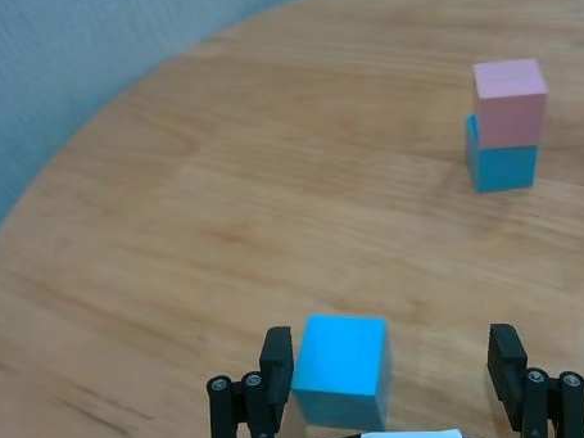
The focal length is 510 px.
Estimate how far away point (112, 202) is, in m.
0.30
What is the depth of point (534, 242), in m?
0.24
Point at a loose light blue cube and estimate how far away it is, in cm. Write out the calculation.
Pixel: (336, 370)
Opposite edges: (337, 427), (343, 315)
Size in pixels = √((343 − 337)² + (427 − 315)²) = 112 px
Real size ≈ 4.1 cm
Distance from the camera = focal length × real size ÷ size in pixels = 510 × 4.1 ÷ 112 = 18.7 cm
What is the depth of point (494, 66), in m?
0.24
